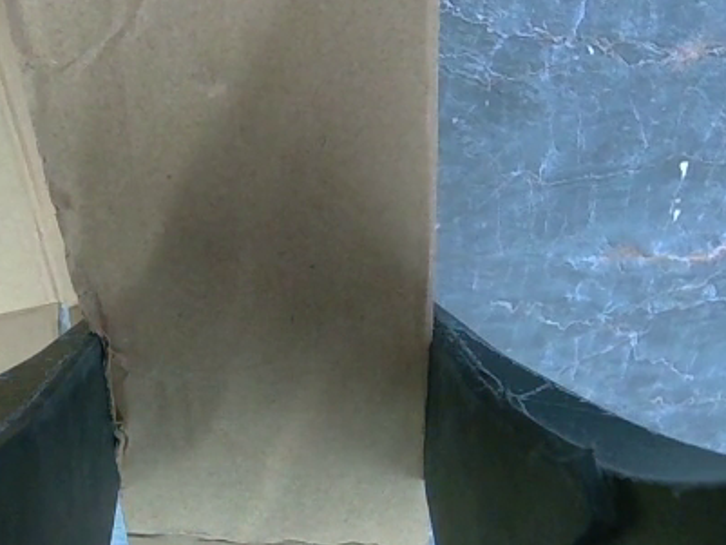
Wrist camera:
<question>how far between the spot at pixel [8, 390] and the spot at pixel [366, 531]
In centimeters, please.</question>
<answer>7.5cm.</answer>
<question>I want the one farther from the camera, the spot at pixel [8, 390] or the spot at pixel [549, 277].</question>
<answer>The spot at pixel [549, 277].</answer>
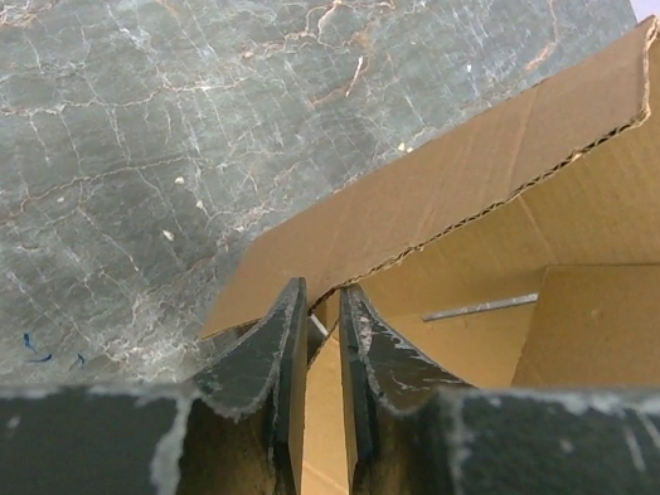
<question>how far between the spot at pixel [151, 189] and the spot at pixel [243, 110]
In centimeters, please.</question>
<answer>6.6cm.</answer>
<question>I want the one farther from the camera, the spot at pixel [311, 68] or the spot at pixel [58, 381].</question>
<answer>The spot at pixel [311, 68].</answer>
